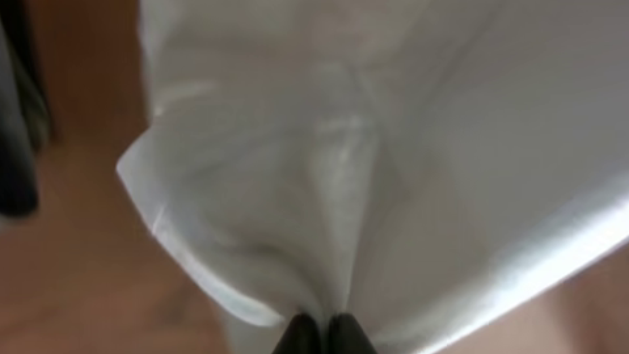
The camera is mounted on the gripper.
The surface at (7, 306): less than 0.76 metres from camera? Yes
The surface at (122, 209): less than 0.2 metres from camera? No
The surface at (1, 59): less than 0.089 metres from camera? No
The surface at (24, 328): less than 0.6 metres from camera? Yes
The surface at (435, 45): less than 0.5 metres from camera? Yes
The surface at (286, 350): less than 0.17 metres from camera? Yes
